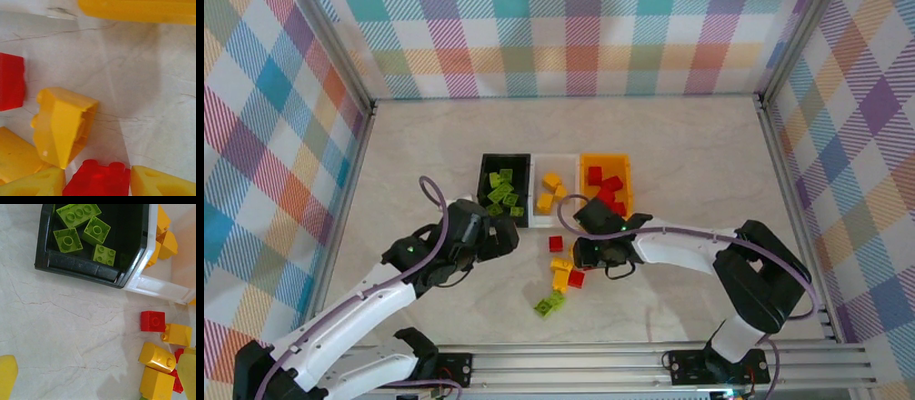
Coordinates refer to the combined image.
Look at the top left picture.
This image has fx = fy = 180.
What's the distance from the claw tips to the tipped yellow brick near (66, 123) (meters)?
about 0.034 meters
